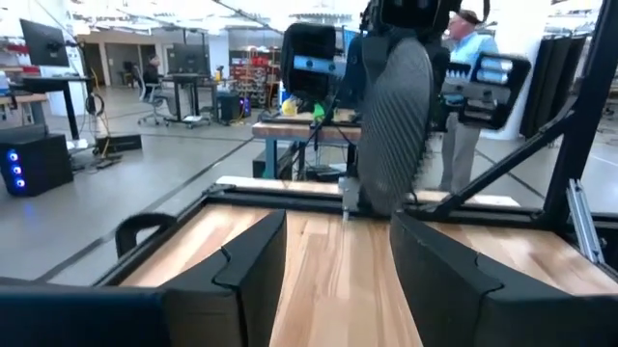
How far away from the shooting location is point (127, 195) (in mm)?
2920

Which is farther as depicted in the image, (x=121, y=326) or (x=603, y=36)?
(x=603, y=36)

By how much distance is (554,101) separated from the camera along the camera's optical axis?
4017 mm

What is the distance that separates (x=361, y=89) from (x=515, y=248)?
49.5 cm

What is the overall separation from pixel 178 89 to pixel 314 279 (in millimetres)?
5187

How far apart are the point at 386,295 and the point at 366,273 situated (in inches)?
2.11

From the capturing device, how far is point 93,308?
35 millimetres

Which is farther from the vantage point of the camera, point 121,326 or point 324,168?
point 324,168

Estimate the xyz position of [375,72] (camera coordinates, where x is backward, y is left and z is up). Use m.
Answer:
(-0.220, -0.045, 0.073)

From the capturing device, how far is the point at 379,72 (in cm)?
21.9

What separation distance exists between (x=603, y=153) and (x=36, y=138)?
22.141 feet

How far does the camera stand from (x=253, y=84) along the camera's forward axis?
5042mm

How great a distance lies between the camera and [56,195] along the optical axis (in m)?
2.850

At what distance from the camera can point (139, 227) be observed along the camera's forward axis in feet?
1.769

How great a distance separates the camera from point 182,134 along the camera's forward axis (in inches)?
191.29

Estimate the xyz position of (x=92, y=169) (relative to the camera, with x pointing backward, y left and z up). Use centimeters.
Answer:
(-351.4, 248.0, 8.1)

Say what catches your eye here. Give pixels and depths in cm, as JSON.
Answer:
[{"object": "disc", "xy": [396, 125], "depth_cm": 12.8}]

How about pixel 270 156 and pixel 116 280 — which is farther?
pixel 270 156
